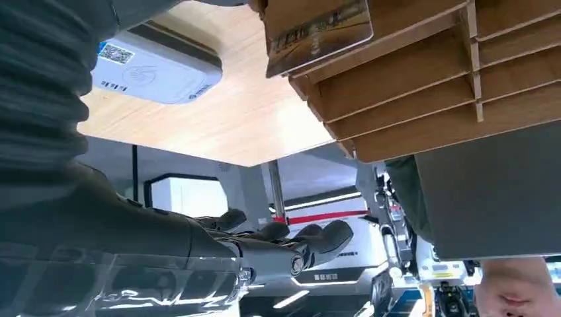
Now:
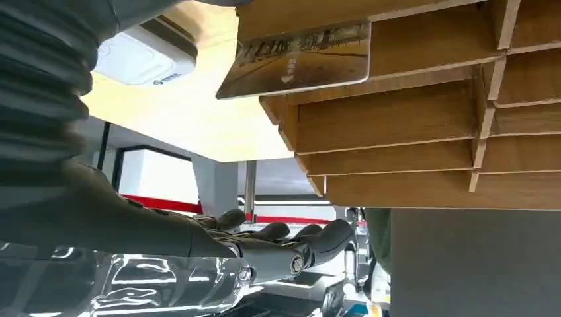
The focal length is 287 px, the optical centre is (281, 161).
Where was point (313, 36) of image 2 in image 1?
[325, 20]
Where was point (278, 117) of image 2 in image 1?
[306, 93]
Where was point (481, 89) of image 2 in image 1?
[465, 33]
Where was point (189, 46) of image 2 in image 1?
[215, 59]
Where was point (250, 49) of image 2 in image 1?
[280, 41]
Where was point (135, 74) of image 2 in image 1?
[174, 93]
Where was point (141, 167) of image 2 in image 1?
[170, 193]
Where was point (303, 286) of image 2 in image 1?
[349, 282]
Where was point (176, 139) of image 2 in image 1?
[206, 152]
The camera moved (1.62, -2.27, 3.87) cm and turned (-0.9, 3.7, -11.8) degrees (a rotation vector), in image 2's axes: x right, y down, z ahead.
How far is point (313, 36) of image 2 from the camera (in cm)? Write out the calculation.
Match in image 1: (325, 20)
Lens distortion: small
With the camera's turn undone = (325, 20) rotated by (0.9, -3.7, 11.8) degrees = (335, 26)
Disparity in x = 335 - 313 = 22 px
Pixels from centre = 335 - 281 = 54 px
Depth = (focal length * move right - pixels from centre * move ahead) / disparity = (287 * 1.62 - 54 * 3.87) / 22 = (464.94 - 208.98) / 22 = 255.96 / 22 = 11.6 cm
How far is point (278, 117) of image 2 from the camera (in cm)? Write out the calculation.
Match in image 1: (306, 93)
Lens distortion: small
With the camera's turn undone = (306, 93) rotated by (0.9, -3.7, 11.8) degrees = (301, 93)
Disparity in y = 93 - 117 = -24 px
Pixels from centre = 93 - 161 = -68 px
Depth = (focal length * move down - pixels from centre * move ahead) / disparity = (287 * (-2.27) - (-68) * 3.87) / (-24) = (-651.49 - (-263.16)) / (-24) = -388.33 / (-24) = 16.2 cm
